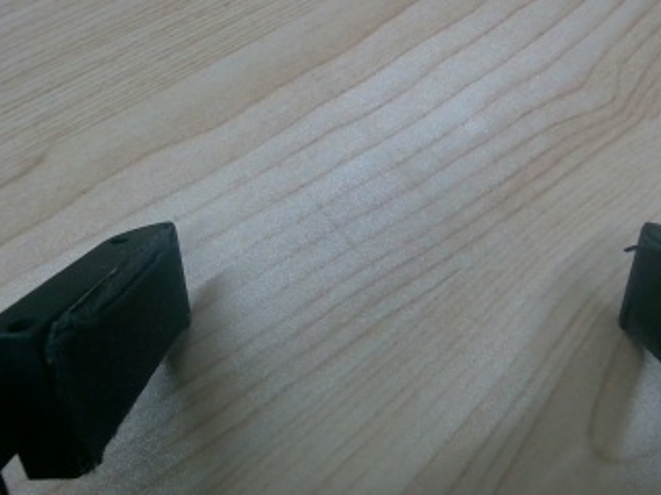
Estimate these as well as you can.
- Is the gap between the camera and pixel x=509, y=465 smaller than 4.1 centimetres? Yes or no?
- No.
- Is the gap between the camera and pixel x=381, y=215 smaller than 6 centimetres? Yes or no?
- No.
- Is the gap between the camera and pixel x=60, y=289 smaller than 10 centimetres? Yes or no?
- Yes.
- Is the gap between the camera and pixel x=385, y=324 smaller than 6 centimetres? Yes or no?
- No.
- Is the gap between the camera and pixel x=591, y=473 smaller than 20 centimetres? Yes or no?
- Yes.
